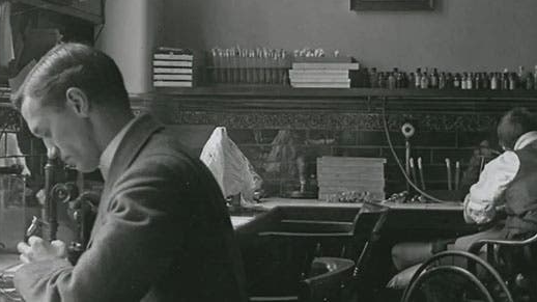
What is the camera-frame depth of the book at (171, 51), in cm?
751.2
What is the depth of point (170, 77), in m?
7.484
